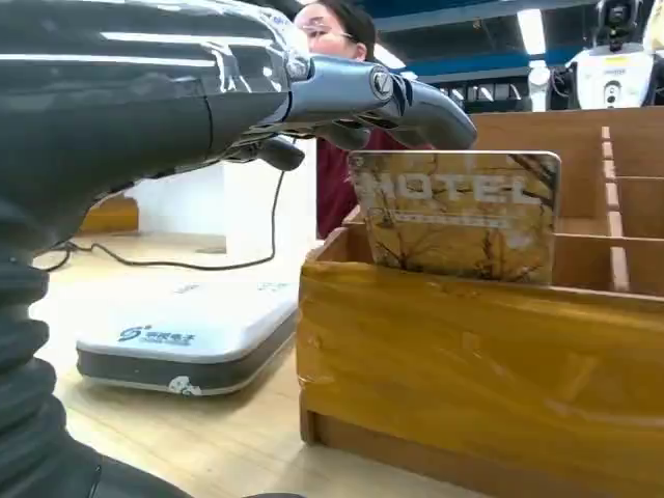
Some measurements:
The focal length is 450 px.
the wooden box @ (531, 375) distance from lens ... 123mm
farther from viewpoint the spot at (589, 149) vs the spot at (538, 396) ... The spot at (589, 149)
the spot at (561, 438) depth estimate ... 122mm
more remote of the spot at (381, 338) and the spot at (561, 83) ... The spot at (561, 83)
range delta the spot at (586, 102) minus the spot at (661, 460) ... 1761mm
